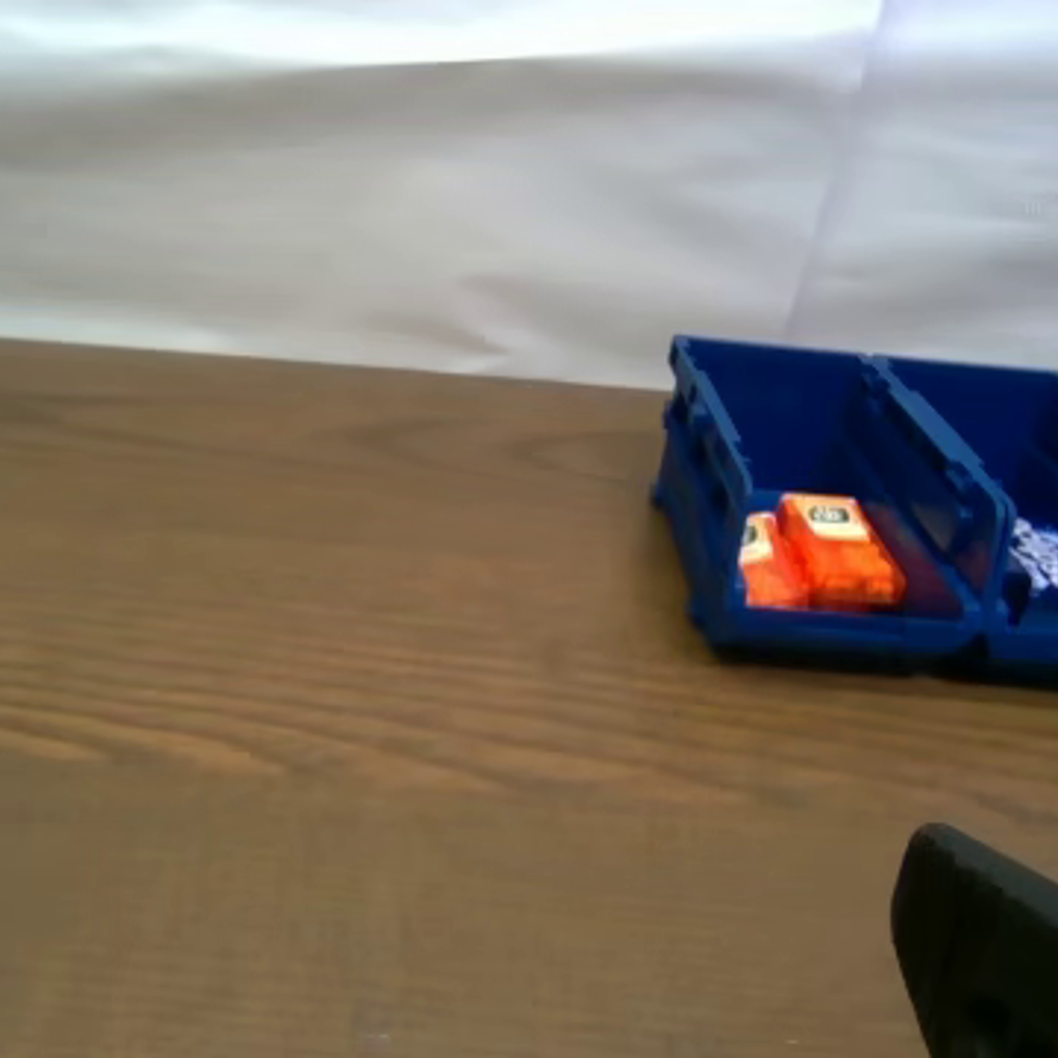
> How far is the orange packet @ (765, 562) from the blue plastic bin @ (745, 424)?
Approx. 10.9 cm
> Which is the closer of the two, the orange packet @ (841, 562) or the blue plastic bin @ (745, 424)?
The orange packet
